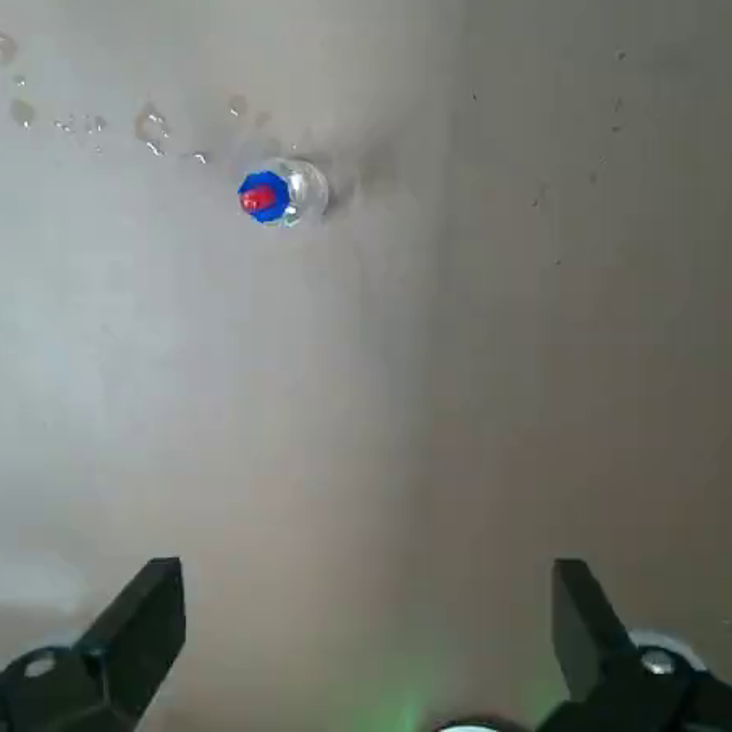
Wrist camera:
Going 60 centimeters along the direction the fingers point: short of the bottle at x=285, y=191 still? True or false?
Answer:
False
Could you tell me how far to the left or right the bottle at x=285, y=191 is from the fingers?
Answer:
That's 8.0 centimeters to the left.
